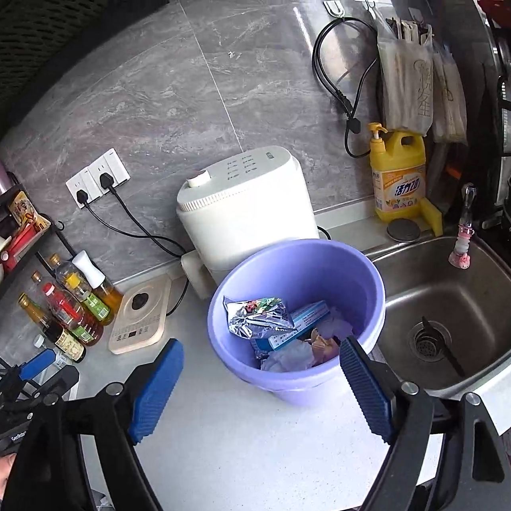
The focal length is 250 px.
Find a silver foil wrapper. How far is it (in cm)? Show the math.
Pixel: (264, 317)
Edge pixels: (227, 318), (291, 318)
Size in pixels = 291 − 227 = 64 px
True size ≈ 7.5 cm
Depth = focal length × true size ÷ size in pixels = 250 × 7.5 ÷ 64 = 29.3 cm
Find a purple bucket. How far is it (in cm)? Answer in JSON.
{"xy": [304, 272], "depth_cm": 33.8}
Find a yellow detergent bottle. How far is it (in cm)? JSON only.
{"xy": [397, 163], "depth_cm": 41.8}
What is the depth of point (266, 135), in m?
0.45
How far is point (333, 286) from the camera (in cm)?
32.9
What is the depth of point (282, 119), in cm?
43.0
